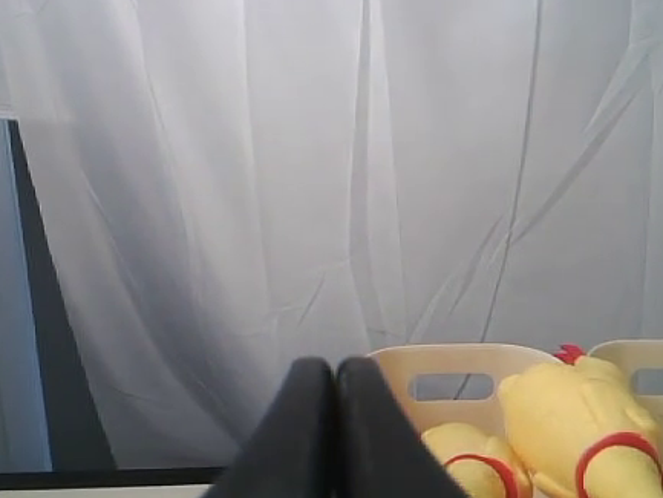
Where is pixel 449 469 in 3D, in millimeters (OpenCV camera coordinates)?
(71, 132, 463)

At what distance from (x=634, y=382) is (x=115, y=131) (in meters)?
0.584

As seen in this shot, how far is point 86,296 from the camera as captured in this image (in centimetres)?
94.4

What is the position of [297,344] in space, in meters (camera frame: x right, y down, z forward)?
(-0.038, 0.107, 0.860)

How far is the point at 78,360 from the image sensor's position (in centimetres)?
102.8

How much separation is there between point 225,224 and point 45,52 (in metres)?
0.269

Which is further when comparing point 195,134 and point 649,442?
point 195,134

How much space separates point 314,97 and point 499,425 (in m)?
0.366

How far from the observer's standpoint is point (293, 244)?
32.43 inches

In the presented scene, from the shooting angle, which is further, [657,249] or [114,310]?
[114,310]

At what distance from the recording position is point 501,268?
80.3cm

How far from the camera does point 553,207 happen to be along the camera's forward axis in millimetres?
784

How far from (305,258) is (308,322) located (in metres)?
0.076

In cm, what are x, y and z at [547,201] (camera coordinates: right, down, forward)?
(22.4, -4.9, 78.3)

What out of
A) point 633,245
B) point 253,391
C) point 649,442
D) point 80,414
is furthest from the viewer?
point 80,414

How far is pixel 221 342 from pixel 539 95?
449 millimetres

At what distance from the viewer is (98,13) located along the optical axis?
0.781 m

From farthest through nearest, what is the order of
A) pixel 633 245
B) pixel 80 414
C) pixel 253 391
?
pixel 80 414 > pixel 253 391 > pixel 633 245

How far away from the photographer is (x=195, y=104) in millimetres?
795

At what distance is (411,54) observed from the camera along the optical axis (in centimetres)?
75.5

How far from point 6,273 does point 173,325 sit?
0.857ft

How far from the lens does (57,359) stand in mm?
1040

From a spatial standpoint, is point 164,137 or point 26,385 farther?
point 26,385
